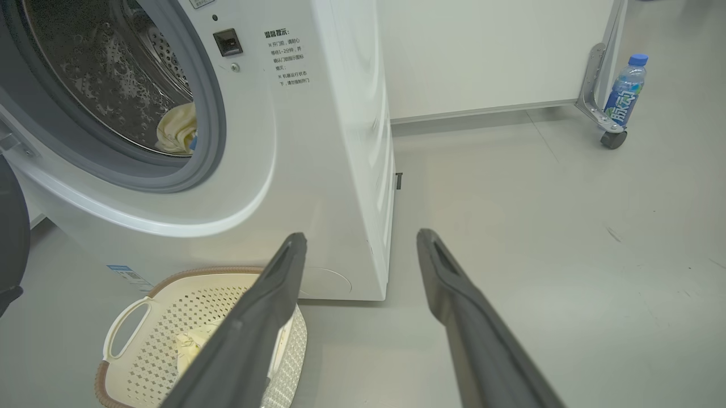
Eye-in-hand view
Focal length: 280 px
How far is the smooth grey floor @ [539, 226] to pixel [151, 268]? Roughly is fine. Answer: 84 cm.
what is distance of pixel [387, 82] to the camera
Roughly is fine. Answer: 82 cm.
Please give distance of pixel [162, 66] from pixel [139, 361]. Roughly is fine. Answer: 59 cm.
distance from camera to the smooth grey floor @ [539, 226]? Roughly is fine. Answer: 63 cm.
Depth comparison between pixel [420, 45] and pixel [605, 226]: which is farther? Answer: Pixel [420, 45].
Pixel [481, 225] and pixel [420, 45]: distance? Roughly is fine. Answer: 50 cm.
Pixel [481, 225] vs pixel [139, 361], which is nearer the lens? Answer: Pixel [139, 361].
